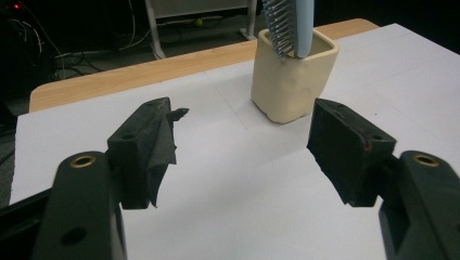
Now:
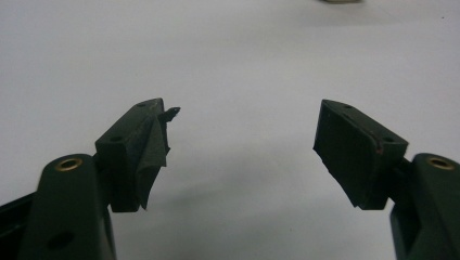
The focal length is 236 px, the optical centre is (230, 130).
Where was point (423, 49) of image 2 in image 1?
hidden
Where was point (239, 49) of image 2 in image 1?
[209, 210]
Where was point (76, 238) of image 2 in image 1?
on the gripper
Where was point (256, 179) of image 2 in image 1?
out of view
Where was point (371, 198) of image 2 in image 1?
on the gripper
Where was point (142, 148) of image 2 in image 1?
on the gripper
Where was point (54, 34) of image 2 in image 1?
hidden
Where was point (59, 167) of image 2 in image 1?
on the gripper
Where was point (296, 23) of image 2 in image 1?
[254, 160]
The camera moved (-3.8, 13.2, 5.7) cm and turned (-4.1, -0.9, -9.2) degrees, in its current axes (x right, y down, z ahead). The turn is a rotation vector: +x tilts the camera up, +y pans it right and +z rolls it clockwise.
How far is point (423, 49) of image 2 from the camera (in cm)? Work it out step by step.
Match in image 1: hidden, so can't triangulate
Depth ≈ 24.7 cm
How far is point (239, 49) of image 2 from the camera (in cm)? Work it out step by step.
Match in image 1: (209, 210)
Lens distortion: small
With the camera's turn undone = (209, 210) rotated by (4.1, 0.9, 9.2) degrees = (202, 188)
Shift in y = 188 − 49 = 139 px
Pixels from centre = 188 − 130 = 58 px
Depth = (focal length × move down − pixels from centre × move ahead) / shift = (236 × 13.2 − 58 × 5.7) / 139 = (3115.2 − 330.6) / 139 = 2784.6 / 139 = 20.0 cm
